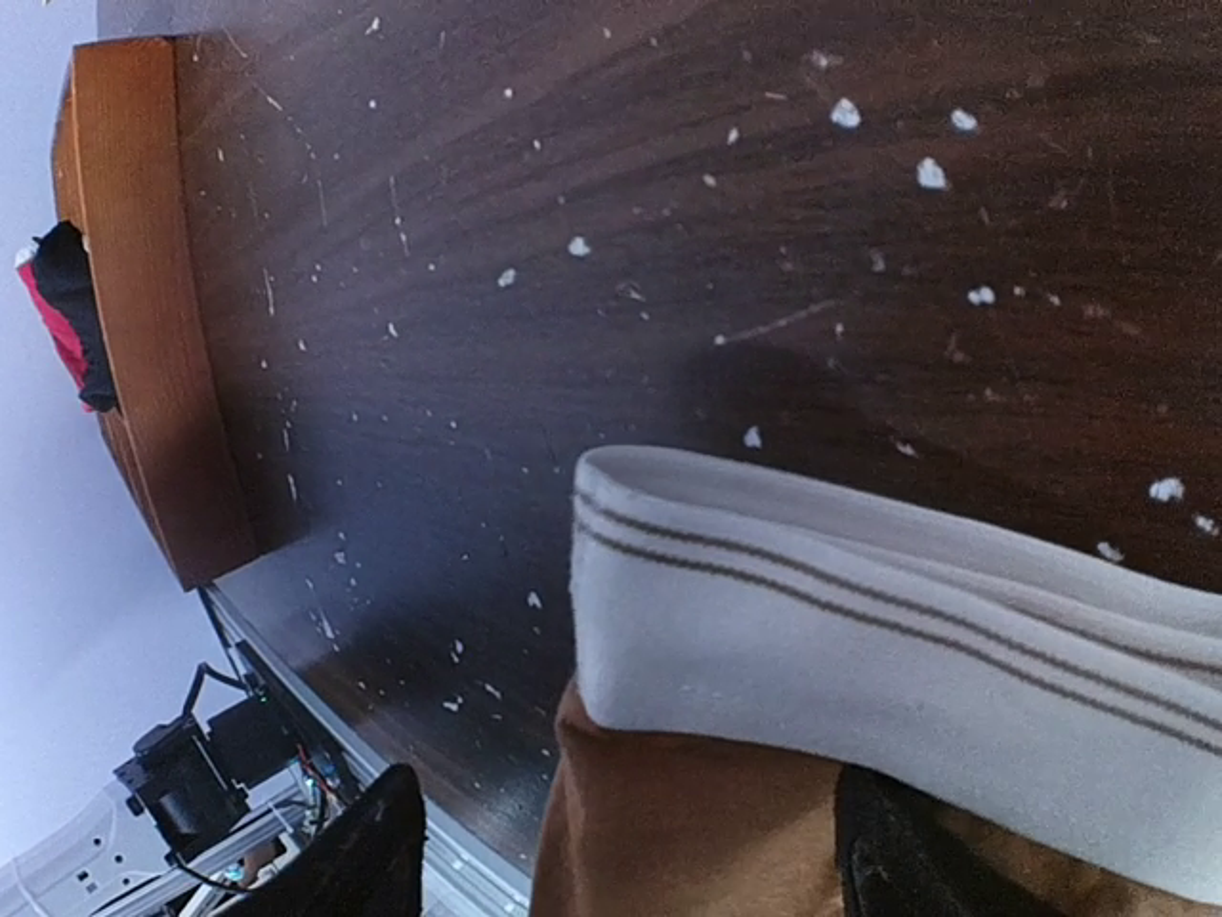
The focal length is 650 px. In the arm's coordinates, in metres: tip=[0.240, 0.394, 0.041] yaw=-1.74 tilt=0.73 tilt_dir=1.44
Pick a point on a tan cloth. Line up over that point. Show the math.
Tan cloth: pixel (663, 826)
Spot straight below the gripper: (631, 800)
Gap right in the picture ≈ 0.006 m
Gap up in the picture ≈ -0.005 m
Picture right, in the arm's axes = (cos(yaw), sin(yaw)) = (cos(-1.74), sin(-1.74)) = (-0.168, -0.986)
Picture up, in the arm's axes = (-sin(yaw), cos(yaw)) = (0.986, -0.168)
Move = gap right × picture right + gap up × picture up = 0.006 × (-0.168, -0.986) + (-0.005) × (0.986, -0.168) = (-0.006, -0.005) m
Goal = tip + move = (0.240, 0.394) + (-0.006, -0.005) = (0.234, 0.389) m
Distance to move = √((-0.006)² + (-0.005)²) = 0.008 m
Lined up already (within 0.02 m)? 0.008 < 0.02, so yes
